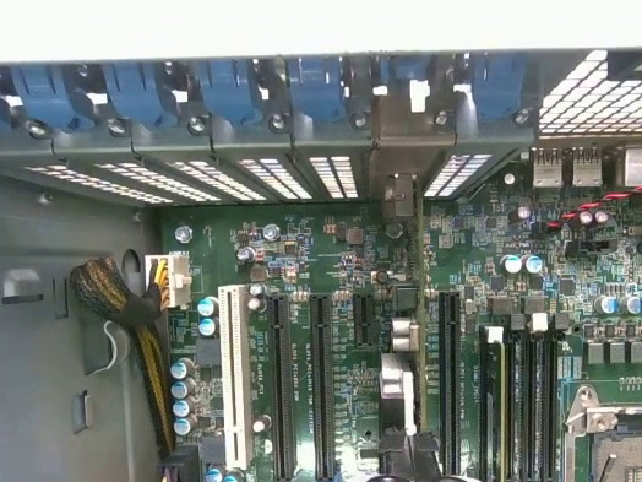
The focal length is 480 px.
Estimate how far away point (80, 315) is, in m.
0.176
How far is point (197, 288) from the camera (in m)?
0.232
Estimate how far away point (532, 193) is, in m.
0.230
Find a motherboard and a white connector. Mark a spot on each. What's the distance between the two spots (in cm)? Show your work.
Motherboard: at (561, 355), depth ≈ 23.5 cm
White connector: at (232, 297), depth ≈ 21.9 cm
Offset across the image ≈ 15.8 cm
Depth offset = 23.5 − 21.9 = 1.6 cm
Total distance = √(offset across the image² + depth offset²) = √(15.8² + 1.6²) = 15.9 cm
